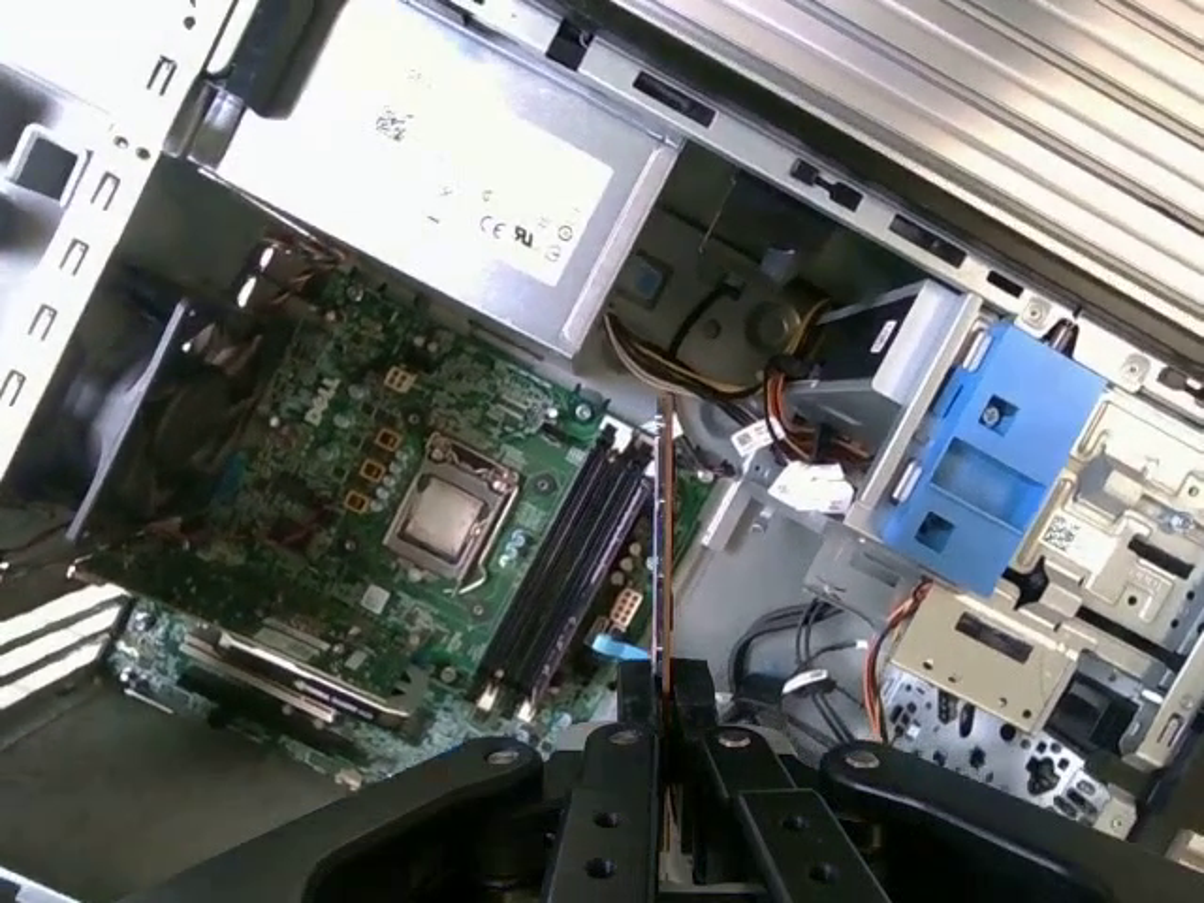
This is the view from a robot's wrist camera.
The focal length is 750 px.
Operator: Determine whether the green motherboard at (x=396, y=484) must move left or right to become horizontally centred in the image.
Robot: right
Operator: Is the width of the processor socket too great for fingers that open to 6.5 centimeters?
Robot: no
Operator: If the green motherboard at (x=396, y=484) marks the destination, how far should the processor socket at (x=458, y=499) travel left/right, up/down and forward/back as the camera sees it?
Robot: left 3.3 centimeters, up 0.8 centimeters, forward 0.2 centimeters
